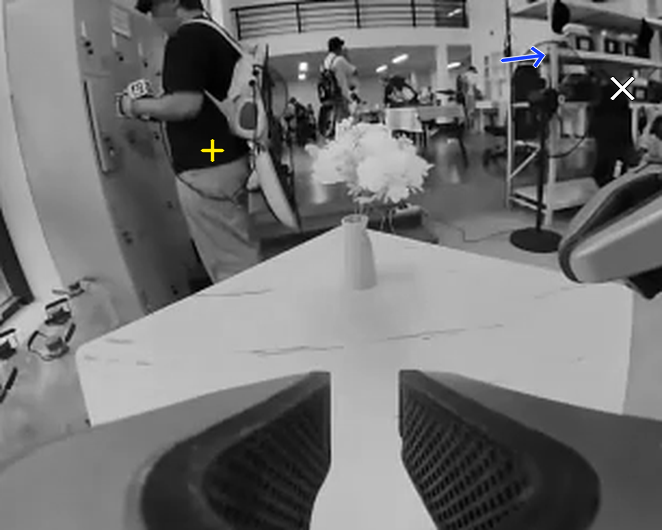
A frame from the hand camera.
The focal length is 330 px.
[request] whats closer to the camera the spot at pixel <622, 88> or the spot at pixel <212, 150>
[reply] the spot at pixel <212, 150>
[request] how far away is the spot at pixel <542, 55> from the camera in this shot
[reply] 1.98 m
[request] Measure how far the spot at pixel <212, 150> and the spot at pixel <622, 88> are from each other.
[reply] 3.20 m
